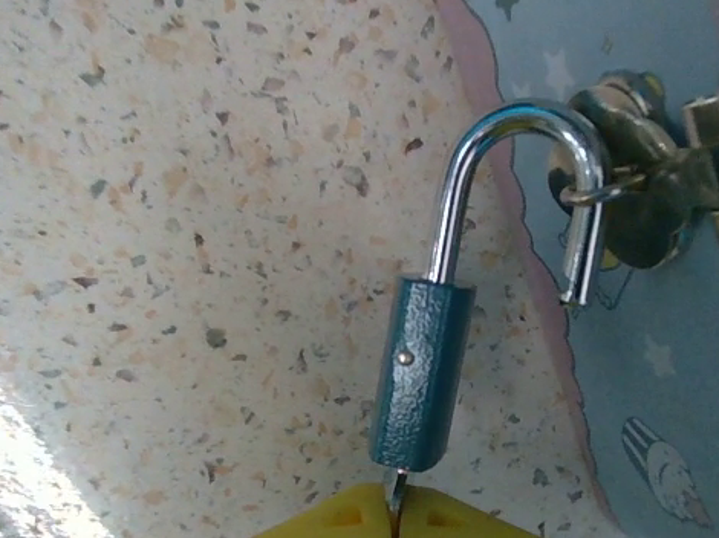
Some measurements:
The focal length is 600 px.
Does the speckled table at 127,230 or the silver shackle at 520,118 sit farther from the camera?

the speckled table

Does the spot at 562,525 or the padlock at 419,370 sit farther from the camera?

the spot at 562,525

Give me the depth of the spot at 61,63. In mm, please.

Its depth is about 95 millimeters.

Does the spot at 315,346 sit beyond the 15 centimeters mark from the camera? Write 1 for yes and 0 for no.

0

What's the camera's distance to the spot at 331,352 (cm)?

About 10.9 centimeters.

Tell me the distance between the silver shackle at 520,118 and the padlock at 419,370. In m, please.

Around 0.033 meters, point to point.

